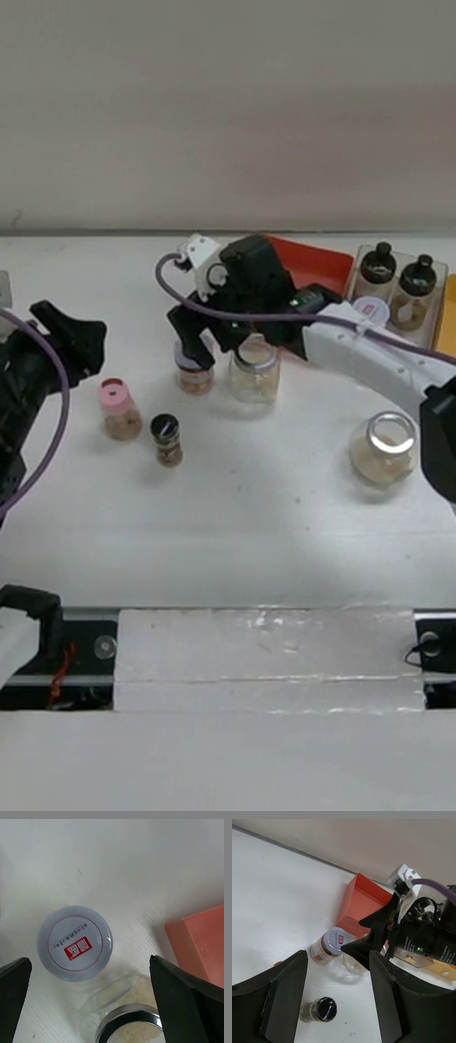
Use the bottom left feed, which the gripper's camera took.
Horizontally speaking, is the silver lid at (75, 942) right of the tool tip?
No.
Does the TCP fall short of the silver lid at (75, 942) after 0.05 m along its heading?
No.
